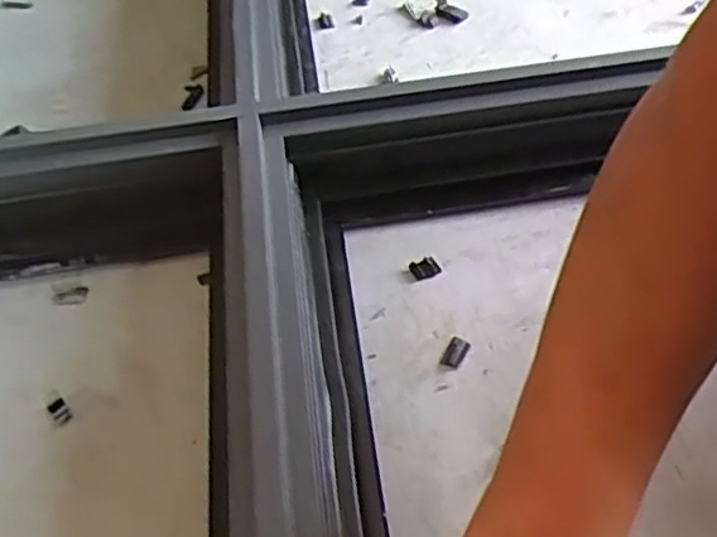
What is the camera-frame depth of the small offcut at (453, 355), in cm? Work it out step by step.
Edges: (463, 338), (447, 368)
Real size parallel to the image plane ≈ 1.9 cm
Size in the image = √((463 − 447)² + (368 − 338)²) = 34 px
Focal length ≈ 760 px
Distance from the camera = focal length × real size ÷ size in the image = 760 × 1.9 ÷ 34 = 42.5 cm
